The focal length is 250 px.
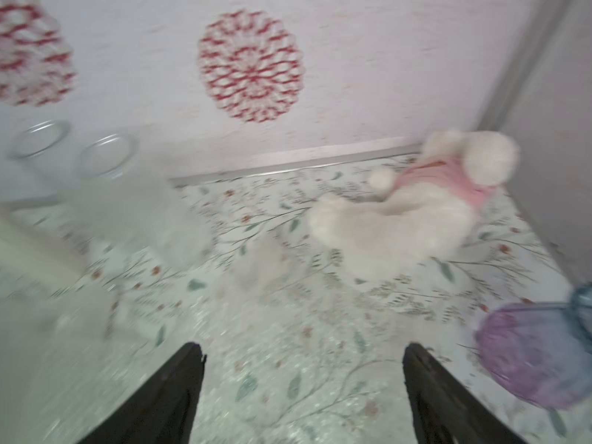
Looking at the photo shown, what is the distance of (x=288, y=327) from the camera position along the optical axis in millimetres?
349

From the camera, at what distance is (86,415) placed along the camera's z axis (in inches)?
12.66

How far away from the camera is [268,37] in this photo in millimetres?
386

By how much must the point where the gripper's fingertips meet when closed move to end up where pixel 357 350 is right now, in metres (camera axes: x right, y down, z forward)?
(0.078, 0.106, 0.227)

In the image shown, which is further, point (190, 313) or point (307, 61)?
point (307, 61)

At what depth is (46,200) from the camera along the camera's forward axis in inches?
21.94

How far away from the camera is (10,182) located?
0.545 metres

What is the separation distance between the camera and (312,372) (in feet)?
1.037

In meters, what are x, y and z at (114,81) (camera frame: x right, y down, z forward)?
(-0.300, -0.218, 0.415)

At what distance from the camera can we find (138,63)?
0.398 meters

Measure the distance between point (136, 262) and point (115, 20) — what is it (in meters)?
0.343

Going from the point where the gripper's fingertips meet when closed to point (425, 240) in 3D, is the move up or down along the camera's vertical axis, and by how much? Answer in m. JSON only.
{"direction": "up", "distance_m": 0.030}

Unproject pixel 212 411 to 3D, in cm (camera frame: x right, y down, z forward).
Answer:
(-10.1, 21.4, 30.7)

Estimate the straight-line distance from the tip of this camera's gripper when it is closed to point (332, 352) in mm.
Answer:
258

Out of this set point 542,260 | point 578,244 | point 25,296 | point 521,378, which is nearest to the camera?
point 521,378

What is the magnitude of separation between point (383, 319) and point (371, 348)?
0.039 m

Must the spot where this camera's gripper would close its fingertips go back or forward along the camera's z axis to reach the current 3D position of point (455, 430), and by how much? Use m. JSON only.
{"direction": "back", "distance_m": 0.031}

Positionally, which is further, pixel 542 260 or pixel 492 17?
pixel 492 17

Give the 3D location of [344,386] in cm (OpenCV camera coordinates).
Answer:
(5.9, 18.6, 30.4)

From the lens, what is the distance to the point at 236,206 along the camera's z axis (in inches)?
18.96

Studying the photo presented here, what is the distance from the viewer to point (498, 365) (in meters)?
0.270

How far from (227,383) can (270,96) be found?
0.431 metres

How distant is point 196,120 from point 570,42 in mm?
614

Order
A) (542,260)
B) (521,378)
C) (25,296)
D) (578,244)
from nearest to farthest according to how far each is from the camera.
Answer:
1. (521,378)
2. (542,260)
3. (578,244)
4. (25,296)

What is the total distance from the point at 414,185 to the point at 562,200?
0.278 m

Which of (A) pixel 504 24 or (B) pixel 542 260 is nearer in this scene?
(B) pixel 542 260

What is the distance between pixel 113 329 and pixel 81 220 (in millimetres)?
257
